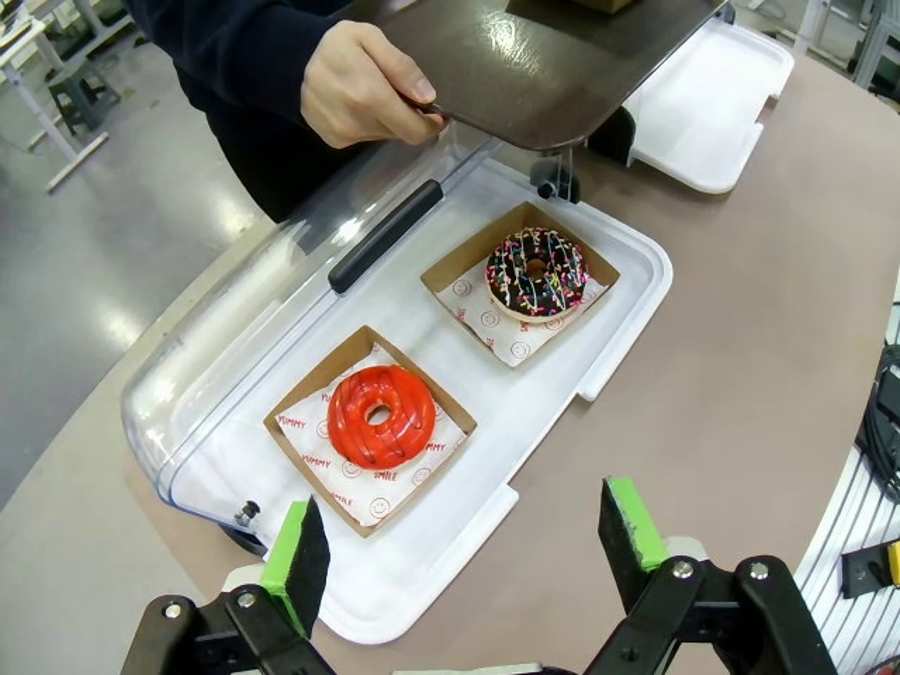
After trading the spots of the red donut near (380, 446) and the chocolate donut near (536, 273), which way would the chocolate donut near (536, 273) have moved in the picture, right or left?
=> left
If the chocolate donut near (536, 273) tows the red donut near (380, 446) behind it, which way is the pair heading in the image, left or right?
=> right
